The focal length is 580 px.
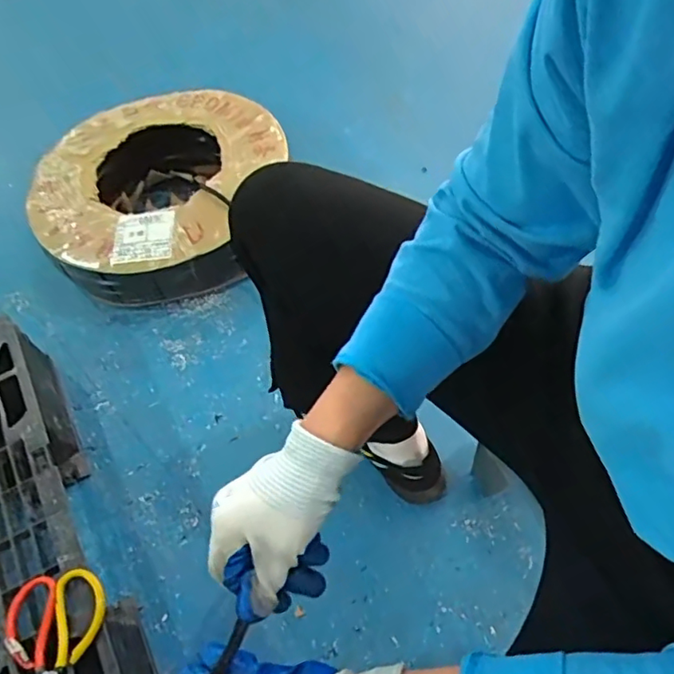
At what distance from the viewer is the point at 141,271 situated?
0.957 m

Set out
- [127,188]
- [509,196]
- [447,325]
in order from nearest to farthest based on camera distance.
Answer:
[509,196] < [447,325] < [127,188]

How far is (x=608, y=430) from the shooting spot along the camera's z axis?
318mm

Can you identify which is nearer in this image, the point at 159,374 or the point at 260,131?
the point at 159,374

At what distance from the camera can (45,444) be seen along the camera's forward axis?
0.790 meters

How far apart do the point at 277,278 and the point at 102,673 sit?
0.478 meters

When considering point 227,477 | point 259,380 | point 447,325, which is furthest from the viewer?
point 259,380

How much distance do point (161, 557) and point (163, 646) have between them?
0.120 metres

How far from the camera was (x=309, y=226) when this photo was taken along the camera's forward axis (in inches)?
21.78

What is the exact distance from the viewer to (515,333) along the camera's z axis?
502 millimetres

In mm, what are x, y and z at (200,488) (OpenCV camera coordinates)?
(-202, 226, 847)

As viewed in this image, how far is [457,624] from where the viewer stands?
70.7 cm

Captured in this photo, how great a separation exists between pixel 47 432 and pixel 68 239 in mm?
365

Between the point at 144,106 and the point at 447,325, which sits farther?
the point at 144,106

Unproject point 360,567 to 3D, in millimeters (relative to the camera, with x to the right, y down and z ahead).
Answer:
(32, 315, 760)

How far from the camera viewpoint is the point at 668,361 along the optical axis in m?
0.259

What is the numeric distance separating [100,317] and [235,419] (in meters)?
0.340

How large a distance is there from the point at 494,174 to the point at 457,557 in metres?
0.566

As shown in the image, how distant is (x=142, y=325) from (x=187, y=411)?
7.97 inches

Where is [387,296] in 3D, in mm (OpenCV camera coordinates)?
(37, -29, 420)

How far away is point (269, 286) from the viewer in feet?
1.856

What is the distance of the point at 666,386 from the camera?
263 mm

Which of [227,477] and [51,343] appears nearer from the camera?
[227,477]
